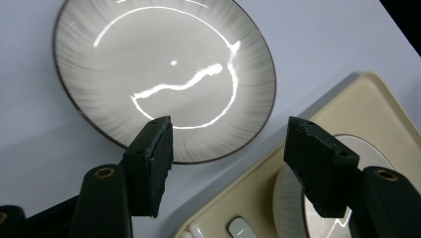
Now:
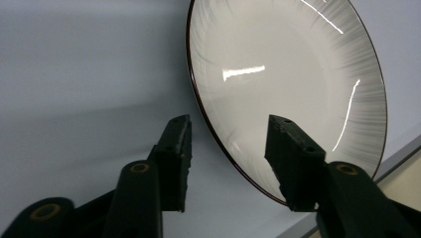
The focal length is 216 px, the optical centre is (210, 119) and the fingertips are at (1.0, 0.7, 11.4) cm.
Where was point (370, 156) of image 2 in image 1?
[264, 109]
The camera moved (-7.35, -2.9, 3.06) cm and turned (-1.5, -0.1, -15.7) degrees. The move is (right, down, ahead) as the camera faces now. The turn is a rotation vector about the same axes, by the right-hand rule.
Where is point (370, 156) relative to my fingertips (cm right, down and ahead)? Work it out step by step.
Same point in image 1: (264, 109)
Lens distortion: small
Corrected for the turn = (264, 109) rotated by (1.5, 0.1, 15.7) degrees = (266, 118)
Disparity in x = 266 - 370 = -104 px
Pixels from centre = 266 - 210 = 56 px
Depth = (focal length × move right - pixels from centre × move ahead) / disparity = (216 × (-7.35) - 56 × 3.06) / (-104) = (-1587.6 - 171.36) / (-104) = -1758.96 / (-104) = 16.9 cm
Right of the camera ≈ 12.7 cm
Down from the camera ≈ 2.9 cm
Offset = (right, down, depth) - fingertips = (12.7, 2.9, 16.9) - (1.0, 0.7, 11.4) = (11.7, 2.2, 5.5) cm
Between the fingers? no
